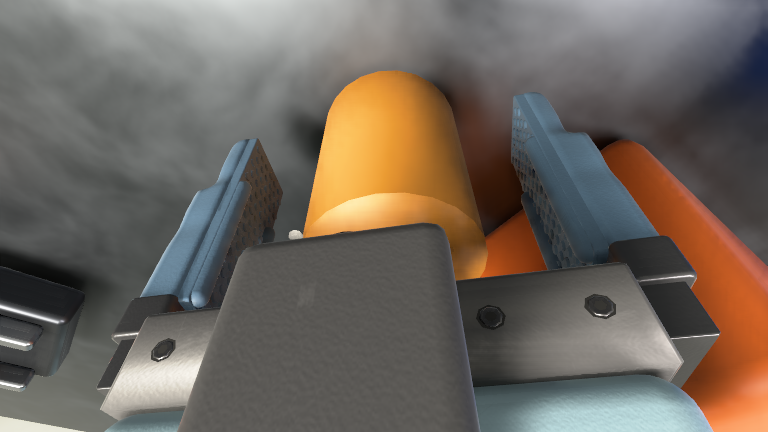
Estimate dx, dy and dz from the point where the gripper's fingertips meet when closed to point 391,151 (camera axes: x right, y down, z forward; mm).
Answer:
(1, 7, -34)

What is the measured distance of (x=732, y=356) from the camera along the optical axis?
0.113 metres

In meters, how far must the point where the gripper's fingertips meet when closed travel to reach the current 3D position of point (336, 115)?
0.024

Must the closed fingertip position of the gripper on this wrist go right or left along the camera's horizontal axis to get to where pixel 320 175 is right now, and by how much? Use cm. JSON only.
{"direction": "left", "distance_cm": 2.3}

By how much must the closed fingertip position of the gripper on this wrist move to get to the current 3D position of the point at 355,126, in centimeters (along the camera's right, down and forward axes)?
(-1.1, -0.5, -1.7)

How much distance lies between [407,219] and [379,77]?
0.258 ft

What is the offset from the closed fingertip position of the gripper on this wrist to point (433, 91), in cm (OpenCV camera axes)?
(1.9, -2.5, 0.8)

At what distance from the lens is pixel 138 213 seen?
0.222 metres

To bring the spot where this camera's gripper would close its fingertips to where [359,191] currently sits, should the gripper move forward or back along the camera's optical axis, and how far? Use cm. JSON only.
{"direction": "back", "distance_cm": 4.5}

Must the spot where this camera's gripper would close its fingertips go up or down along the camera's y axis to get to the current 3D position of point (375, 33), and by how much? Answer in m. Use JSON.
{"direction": "up", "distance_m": 0.045}

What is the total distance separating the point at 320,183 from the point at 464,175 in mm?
48

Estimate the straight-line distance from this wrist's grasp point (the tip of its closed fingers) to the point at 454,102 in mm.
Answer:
43

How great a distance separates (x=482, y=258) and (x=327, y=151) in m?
0.065

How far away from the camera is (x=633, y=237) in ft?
0.282

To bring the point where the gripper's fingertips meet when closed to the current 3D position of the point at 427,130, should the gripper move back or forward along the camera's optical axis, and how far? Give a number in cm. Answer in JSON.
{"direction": "back", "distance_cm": 2.0}

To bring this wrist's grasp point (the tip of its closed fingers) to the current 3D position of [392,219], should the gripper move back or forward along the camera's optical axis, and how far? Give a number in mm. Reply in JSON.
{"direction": "back", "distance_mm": 47}

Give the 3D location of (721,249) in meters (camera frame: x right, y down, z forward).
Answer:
(0.112, 0.011, 0.131)

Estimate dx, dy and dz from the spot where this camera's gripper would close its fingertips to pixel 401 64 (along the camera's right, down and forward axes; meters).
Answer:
(0.006, -0.036, 0.009)

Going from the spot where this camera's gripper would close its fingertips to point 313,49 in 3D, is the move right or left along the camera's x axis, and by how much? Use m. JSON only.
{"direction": "left", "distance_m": 0.030}

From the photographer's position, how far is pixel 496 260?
20.9 cm
